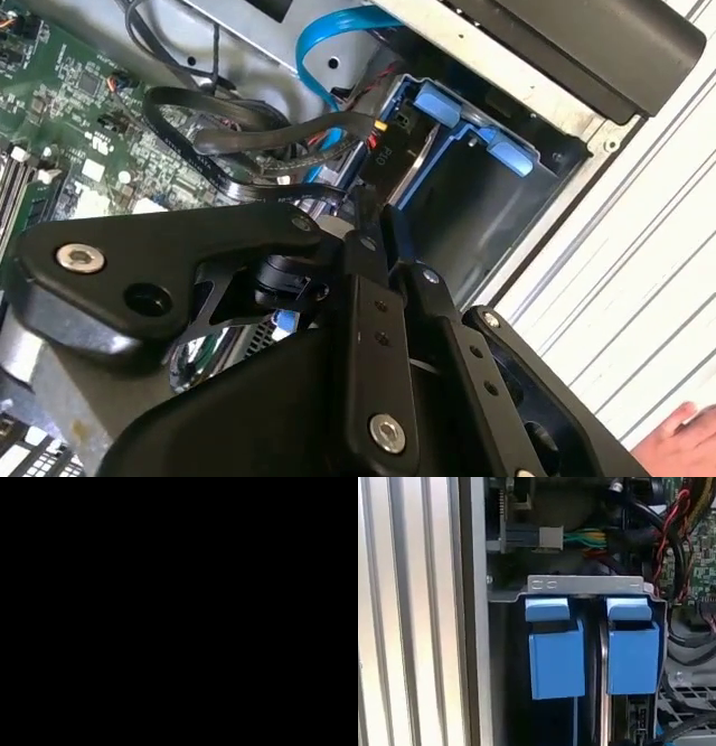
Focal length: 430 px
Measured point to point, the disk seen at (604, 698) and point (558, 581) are five centimetres apart.
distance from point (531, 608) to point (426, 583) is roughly eighteen centimetres
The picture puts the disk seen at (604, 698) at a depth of seventeen centimetres.
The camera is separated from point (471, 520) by fifteen centimetres.
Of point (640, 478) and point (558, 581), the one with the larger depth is point (640, 478).
